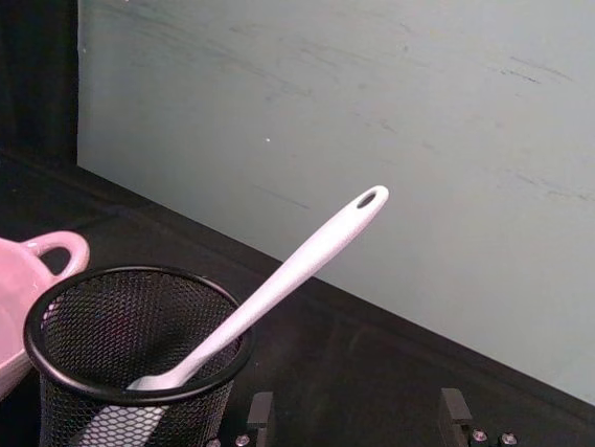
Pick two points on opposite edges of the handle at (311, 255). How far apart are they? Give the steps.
True span ~ 13.2 cm
Endpoints: (173, 377), (387, 189)
Apparent span = sqrt((387 - 173)**2 + (377 - 189)**2) = 285 px
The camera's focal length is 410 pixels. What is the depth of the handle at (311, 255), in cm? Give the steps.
Depth = focal length * true span / apparent span = 410 * 13.2 / 285 = 19.0 cm
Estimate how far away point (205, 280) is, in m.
0.212
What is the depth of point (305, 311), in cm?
38.6
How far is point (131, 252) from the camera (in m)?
0.384
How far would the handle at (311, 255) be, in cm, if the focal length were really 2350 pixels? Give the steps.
Depth = focal length * true span / apparent span = 2350 * 13.2 / 285 = 108.8 cm
